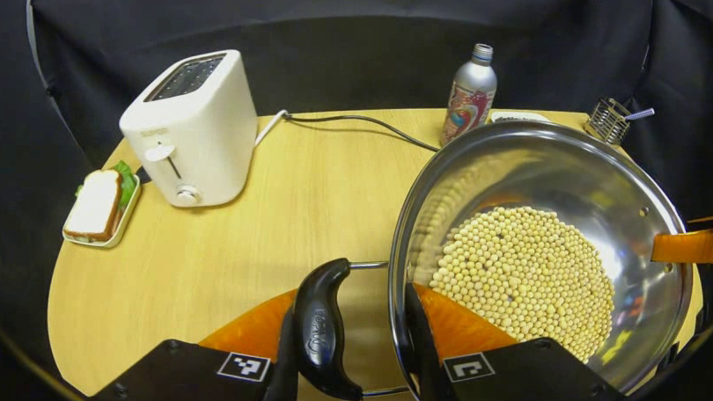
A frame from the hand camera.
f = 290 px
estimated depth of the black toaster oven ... not in view
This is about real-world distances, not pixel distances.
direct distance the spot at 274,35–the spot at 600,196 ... 558 millimeters
